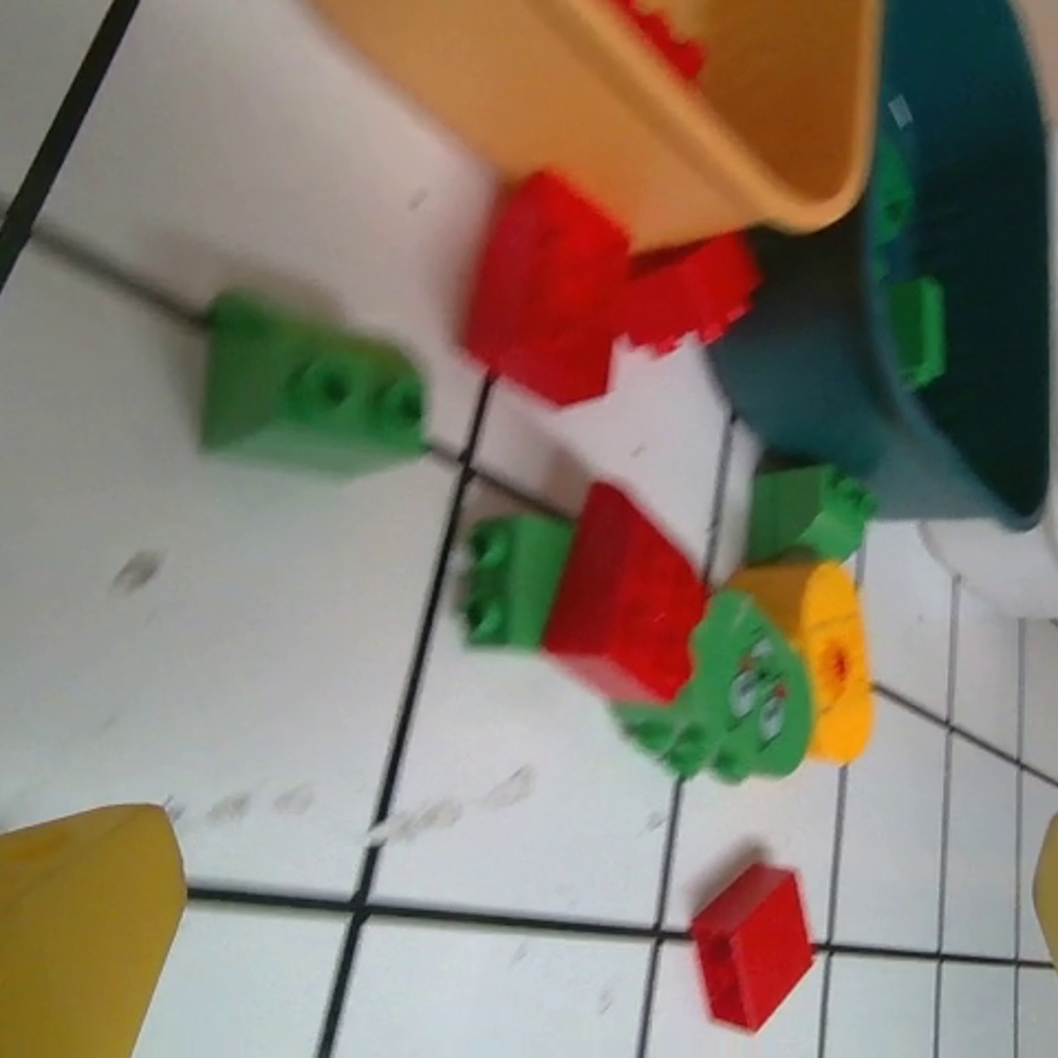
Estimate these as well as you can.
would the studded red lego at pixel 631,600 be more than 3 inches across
No.
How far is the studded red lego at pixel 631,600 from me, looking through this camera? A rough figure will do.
8 inches.
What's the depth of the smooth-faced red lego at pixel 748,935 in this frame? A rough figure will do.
10 inches.
